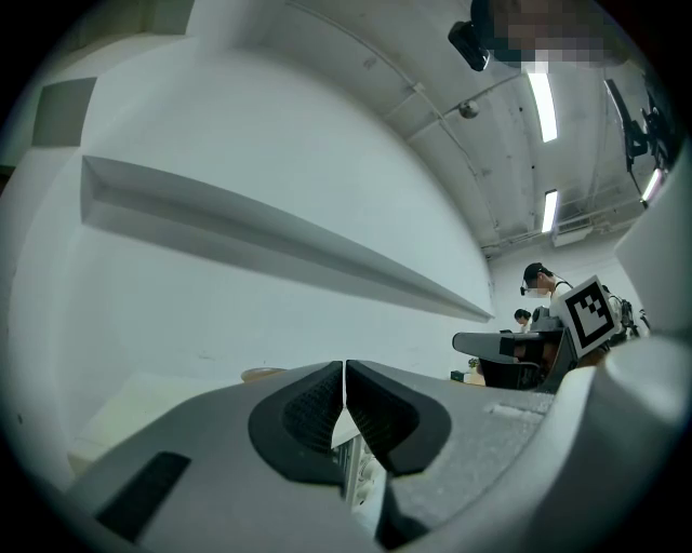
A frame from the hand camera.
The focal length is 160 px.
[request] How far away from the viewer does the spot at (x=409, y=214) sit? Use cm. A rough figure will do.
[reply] 95 centimetres.
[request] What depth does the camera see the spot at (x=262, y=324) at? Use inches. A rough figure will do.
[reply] 19 inches.
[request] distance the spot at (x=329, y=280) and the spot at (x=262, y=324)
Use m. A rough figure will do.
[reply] 0.31 metres.
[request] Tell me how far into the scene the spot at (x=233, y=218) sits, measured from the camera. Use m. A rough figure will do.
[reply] 0.47 metres.
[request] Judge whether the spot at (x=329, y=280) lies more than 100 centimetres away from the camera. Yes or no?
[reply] No.
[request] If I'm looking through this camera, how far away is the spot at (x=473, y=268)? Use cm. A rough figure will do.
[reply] 186 centimetres.
